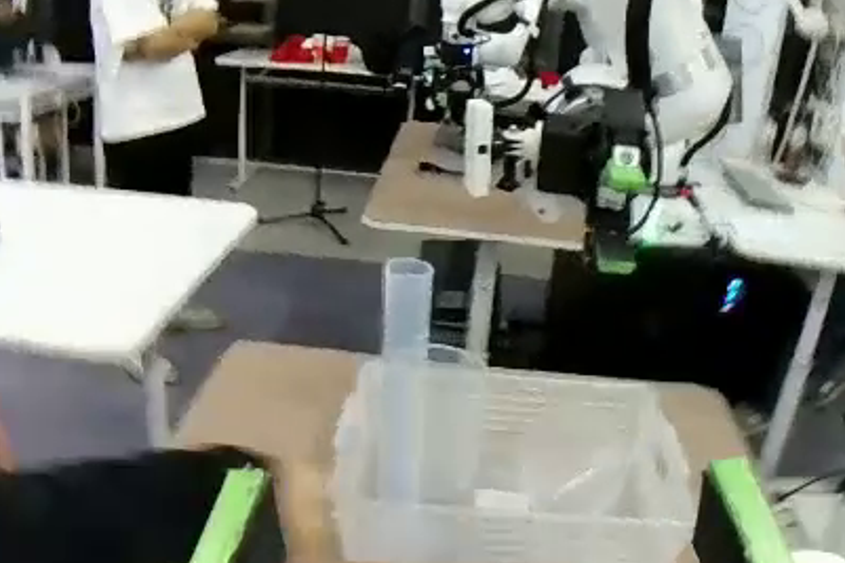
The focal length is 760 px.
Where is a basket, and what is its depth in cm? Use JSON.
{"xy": [548, 477], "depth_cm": 71.4}
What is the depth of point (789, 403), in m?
2.019
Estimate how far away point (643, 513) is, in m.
0.661
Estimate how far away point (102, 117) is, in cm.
199.6
